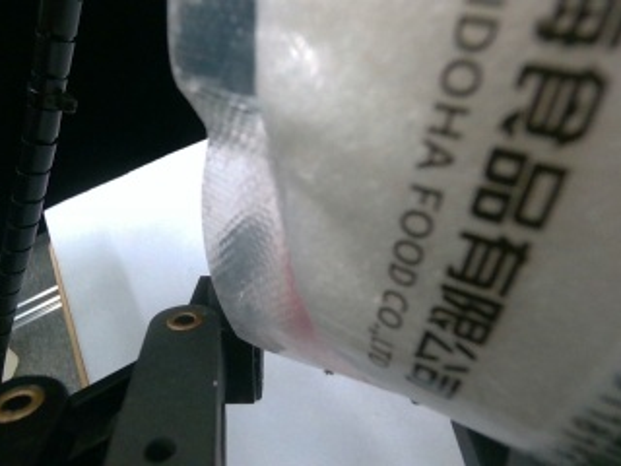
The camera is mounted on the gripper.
How far does the camera sit from the spot at (x=198, y=329)? Answer in a sentence. Answer: In camera coordinates, the spot at (x=198, y=329) has a depth of 78 mm.
From the camera's point of view, which is nearer: the spot at (x=202, y=313) or the spot at (x=427, y=235)? Answer in a sentence. Answer: In this photo, of the spot at (x=202, y=313) and the spot at (x=427, y=235), the one closer to the camera is the spot at (x=427, y=235).
Checking: how far is the spot at (x=78, y=311) from my camera right now? Answer in a sentence. Answer: By my estimate, the spot at (x=78, y=311) is 240 mm from the camera.
Of the spot at (x=406, y=270) and the spot at (x=72, y=313), which one is farther from the camera? Answer in a sentence. Answer: Depth comparison of the spot at (x=72, y=313) and the spot at (x=406, y=270): the farther is the spot at (x=72, y=313).
Depth estimate for the spot at (x=200, y=243), please. Answer in a sentence. Answer: Relative to the camera, the spot at (x=200, y=243) sits at a depth of 263 mm.
